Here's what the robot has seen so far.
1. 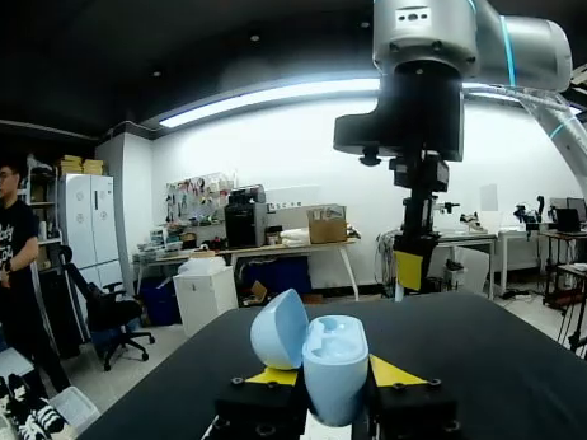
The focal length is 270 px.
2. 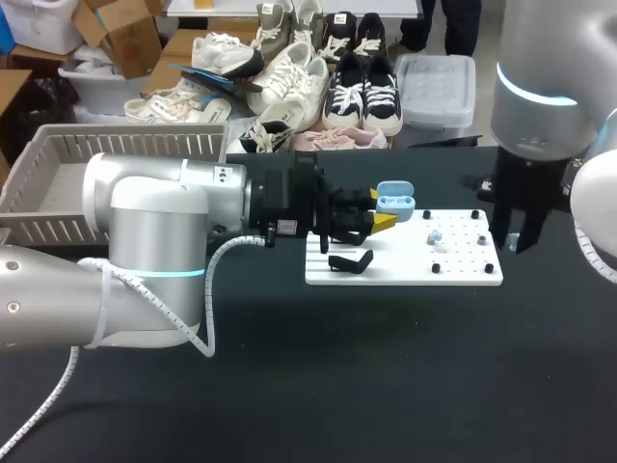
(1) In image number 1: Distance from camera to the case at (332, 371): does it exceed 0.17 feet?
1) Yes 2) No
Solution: 1
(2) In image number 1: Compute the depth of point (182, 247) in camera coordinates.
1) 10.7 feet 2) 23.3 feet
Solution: 1
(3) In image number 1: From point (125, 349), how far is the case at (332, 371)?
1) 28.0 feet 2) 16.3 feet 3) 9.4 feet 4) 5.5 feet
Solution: 3
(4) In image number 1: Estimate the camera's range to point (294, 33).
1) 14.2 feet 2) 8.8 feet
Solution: 2
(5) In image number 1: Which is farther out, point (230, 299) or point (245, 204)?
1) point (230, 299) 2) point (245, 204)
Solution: 2
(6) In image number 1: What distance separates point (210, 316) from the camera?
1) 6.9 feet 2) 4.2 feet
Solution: 1
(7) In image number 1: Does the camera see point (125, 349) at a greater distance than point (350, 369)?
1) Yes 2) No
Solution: 1
